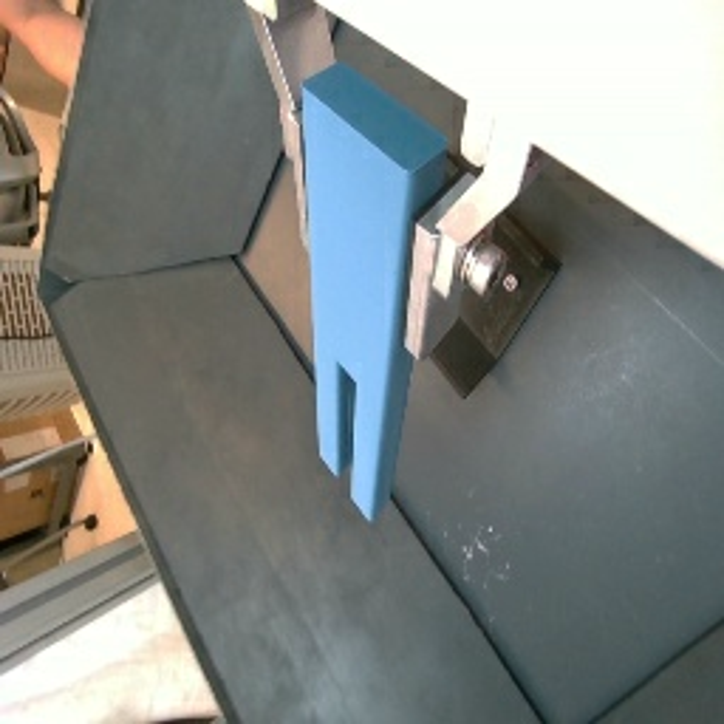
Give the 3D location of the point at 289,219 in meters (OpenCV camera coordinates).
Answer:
(-0.072, -0.121, 0.499)

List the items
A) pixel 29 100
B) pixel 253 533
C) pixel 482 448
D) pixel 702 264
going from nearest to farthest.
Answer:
pixel 702 264, pixel 482 448, pixel 253 533, pixel 29 100

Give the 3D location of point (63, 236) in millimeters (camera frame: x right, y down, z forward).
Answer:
(-346, -113, 521)

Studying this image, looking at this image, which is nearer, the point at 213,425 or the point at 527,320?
the point at 527,320

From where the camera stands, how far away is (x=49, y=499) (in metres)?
2.440

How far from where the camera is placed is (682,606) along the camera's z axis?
1.049ft

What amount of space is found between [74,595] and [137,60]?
0.405 m

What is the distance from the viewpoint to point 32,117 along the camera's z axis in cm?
250.8

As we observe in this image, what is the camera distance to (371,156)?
0.106m

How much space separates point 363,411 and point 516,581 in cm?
28.7

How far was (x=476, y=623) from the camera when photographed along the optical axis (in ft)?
1.313

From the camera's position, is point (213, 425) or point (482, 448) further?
point (213, 425)

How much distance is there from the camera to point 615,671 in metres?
0.348

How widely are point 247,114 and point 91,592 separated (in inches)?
15.82

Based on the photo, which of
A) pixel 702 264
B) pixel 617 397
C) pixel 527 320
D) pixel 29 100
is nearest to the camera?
pixel 702 264

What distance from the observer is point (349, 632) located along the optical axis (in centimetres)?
40.0

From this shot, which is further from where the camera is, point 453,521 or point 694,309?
point 453,521

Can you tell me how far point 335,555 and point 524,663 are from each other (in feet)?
0.601

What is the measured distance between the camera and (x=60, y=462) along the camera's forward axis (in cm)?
232.3

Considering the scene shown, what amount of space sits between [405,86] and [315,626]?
1.261ft

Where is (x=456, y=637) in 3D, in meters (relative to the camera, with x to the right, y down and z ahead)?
(0.093, 0.187, 0.396)

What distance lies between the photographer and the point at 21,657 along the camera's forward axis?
39.6 cm

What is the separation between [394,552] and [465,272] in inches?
13.89
